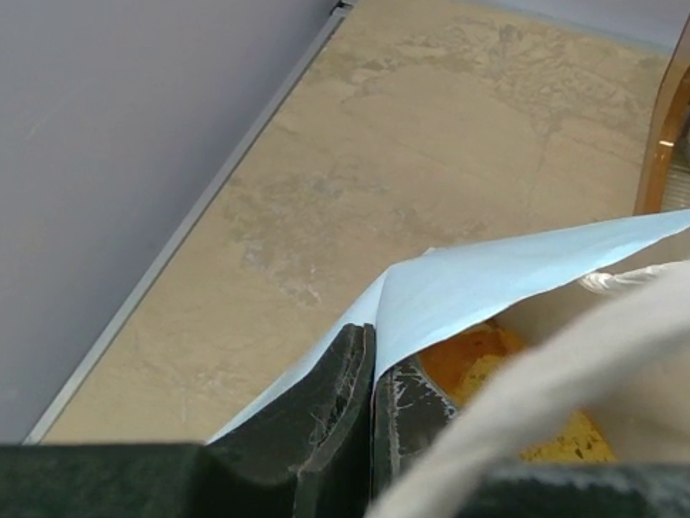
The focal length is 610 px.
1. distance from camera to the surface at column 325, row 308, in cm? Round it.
~44 centimeters
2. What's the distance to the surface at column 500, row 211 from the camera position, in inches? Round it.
~18 inches
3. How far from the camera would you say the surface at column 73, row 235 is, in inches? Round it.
~18 inches
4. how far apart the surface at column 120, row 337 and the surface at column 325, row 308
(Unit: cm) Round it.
~15 centimeters
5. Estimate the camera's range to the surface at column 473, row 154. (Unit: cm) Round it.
~48 centimeters
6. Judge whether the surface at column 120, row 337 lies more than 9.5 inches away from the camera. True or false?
True
